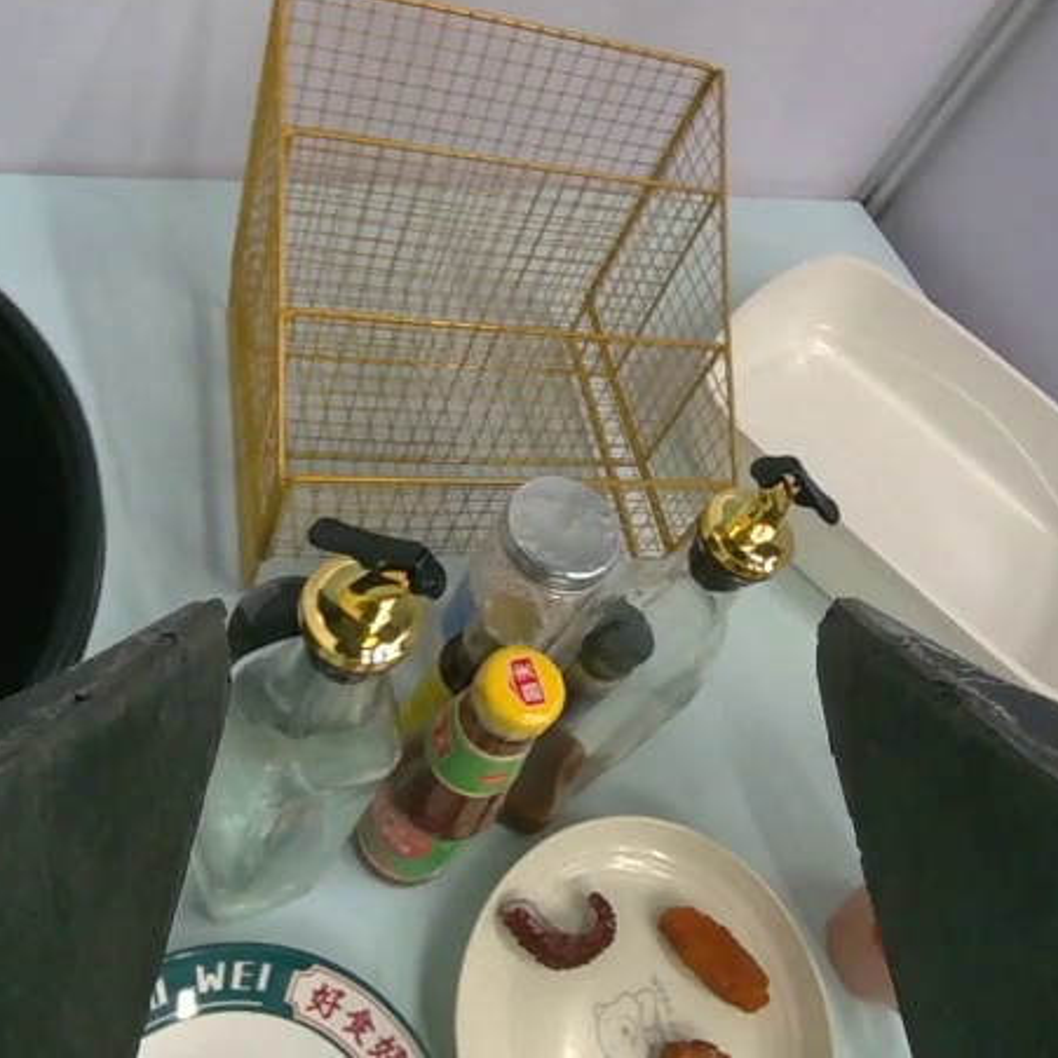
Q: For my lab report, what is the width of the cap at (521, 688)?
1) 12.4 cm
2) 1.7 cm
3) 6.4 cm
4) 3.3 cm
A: 4
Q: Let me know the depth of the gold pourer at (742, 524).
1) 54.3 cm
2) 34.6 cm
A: 2
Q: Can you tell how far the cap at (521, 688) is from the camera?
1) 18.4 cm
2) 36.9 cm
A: 2
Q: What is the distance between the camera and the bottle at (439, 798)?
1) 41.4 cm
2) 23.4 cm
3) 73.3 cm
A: 1
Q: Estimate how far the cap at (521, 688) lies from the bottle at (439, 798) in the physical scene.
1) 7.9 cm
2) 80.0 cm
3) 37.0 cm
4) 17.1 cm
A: 1
